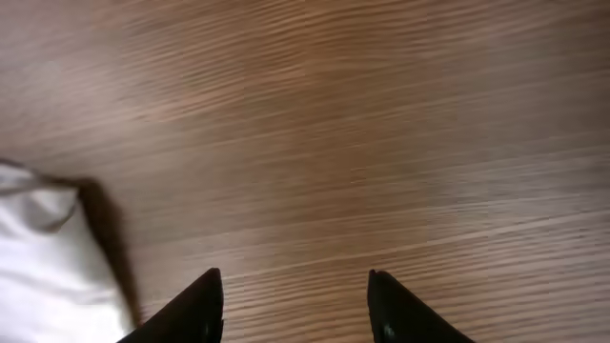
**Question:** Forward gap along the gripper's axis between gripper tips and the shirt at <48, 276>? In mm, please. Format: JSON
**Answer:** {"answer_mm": 105}

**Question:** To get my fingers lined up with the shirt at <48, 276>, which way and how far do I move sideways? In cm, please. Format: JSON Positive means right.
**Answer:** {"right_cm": -19.4}

